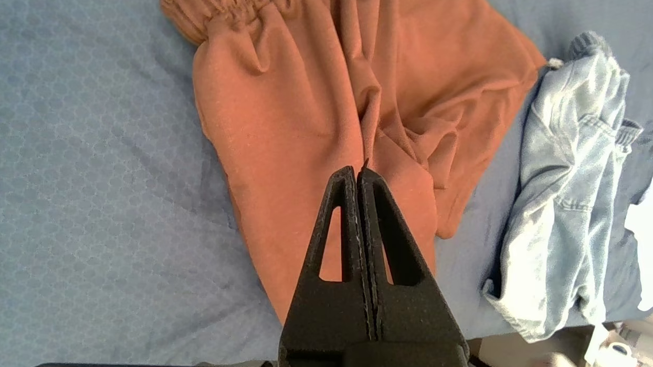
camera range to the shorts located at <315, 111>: 0.245 m
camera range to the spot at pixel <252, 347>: 0.294 m
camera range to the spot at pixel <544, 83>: 0.477 m
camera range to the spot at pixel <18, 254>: 0.194 m
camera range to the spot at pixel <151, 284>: 0.236 m
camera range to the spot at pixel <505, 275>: 0.467 m
